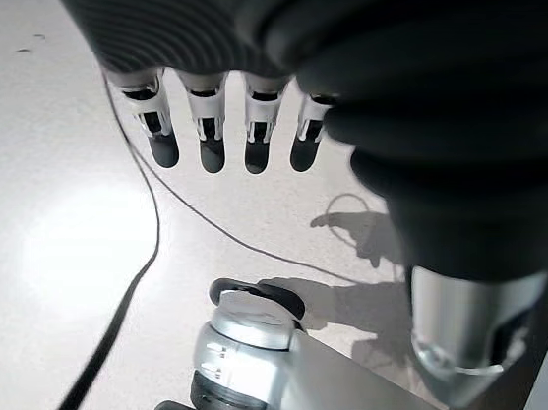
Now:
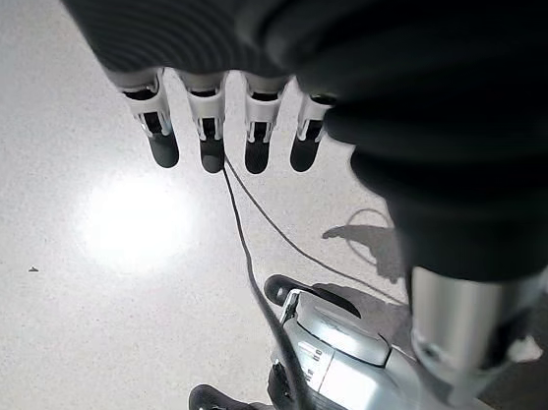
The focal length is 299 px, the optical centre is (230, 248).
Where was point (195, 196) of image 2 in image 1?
[126, 215]
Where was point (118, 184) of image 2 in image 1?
[43, 215]
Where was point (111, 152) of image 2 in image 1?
[31, 185]
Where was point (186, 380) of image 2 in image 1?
[145, 401]
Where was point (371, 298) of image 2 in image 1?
[311, 285]
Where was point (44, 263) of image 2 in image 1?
out of view
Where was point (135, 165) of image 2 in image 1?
[58, 194]
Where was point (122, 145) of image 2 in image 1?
[41, 175]
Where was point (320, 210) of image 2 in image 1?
[251, 211]
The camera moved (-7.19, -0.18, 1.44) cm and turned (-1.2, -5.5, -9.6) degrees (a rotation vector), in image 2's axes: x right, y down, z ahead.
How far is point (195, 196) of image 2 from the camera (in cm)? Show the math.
Match in image 1: (126, 215)
Lens distortion: small
Corrected for the turn = (126, 215) rotated by (1.2, 5.5, 9.6) degrees = (164, 196)
Parallax in x = 164 - 195 = -31 px
Pixels from centre = 164 - 230 = -66 px
Depth = (focal length * move right - pixels from centre * move ahead) / parallax = (299 * (-7.19) - (-66) * 1.44) / (-31) = (-2149.81 - (-95.04)) / (-31) = -2054.77 / (-31) = 66.3 cm
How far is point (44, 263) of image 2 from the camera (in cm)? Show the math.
Match in image 1: out of view, so can't triangulate
Depth by eye: about 68.9 cm
